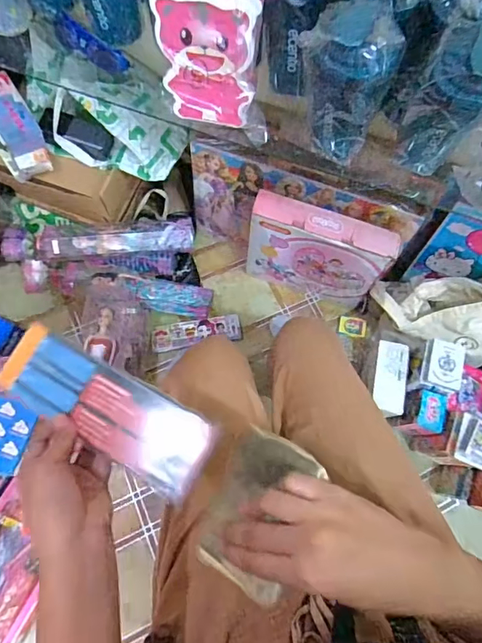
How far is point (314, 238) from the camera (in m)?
0.97
